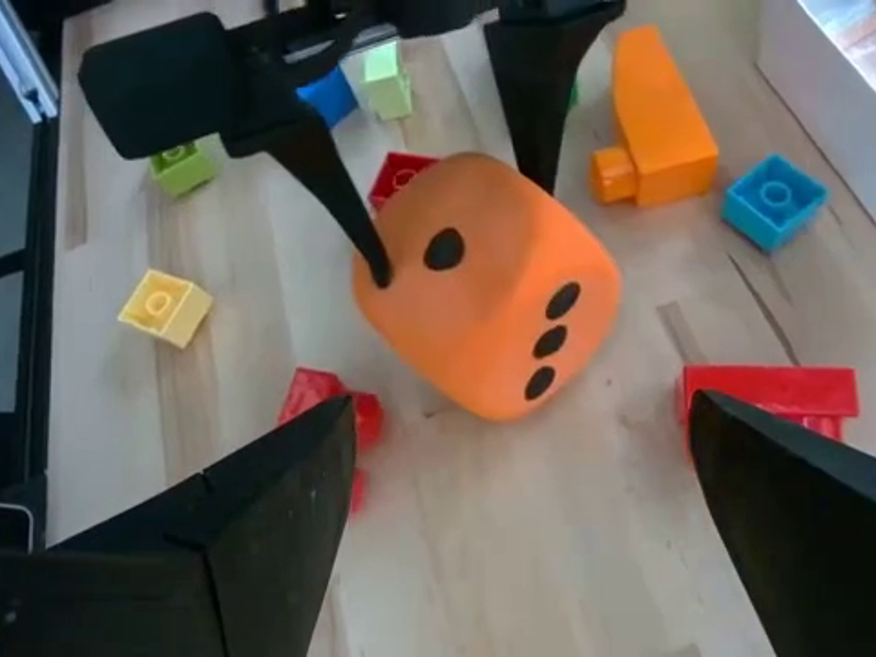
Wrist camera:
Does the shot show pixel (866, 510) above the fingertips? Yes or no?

No

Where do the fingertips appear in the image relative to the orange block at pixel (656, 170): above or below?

Below

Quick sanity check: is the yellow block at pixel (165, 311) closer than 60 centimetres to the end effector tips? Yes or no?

Yes

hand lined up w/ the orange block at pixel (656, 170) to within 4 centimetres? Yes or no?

No

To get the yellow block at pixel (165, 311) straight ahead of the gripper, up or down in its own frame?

Down

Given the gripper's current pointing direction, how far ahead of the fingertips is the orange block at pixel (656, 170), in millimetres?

192 millimetres

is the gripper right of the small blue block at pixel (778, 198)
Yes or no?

No

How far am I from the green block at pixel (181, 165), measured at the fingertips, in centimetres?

32.7 centimetres

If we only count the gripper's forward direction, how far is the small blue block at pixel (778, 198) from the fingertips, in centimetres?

18.5 centimetres

